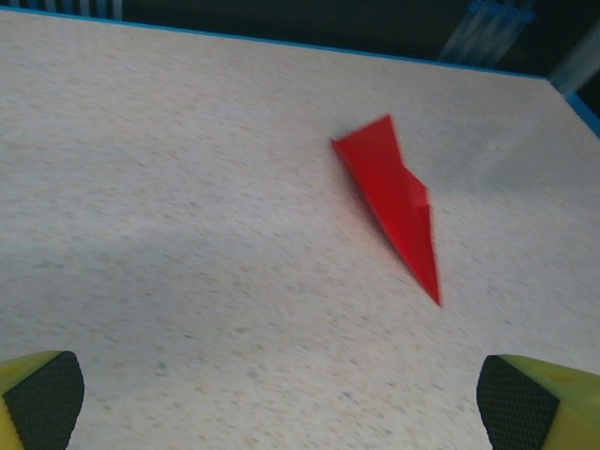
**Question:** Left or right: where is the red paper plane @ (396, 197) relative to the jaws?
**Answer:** right

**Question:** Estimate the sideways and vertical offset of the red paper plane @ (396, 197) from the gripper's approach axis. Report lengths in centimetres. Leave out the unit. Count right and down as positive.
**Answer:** (11.2, 8.4)

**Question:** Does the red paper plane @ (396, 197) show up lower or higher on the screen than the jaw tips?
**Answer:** higher

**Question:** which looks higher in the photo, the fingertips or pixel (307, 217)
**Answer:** pixel (307, 217)

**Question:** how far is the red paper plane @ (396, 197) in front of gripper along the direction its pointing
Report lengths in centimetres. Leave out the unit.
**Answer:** 29.9

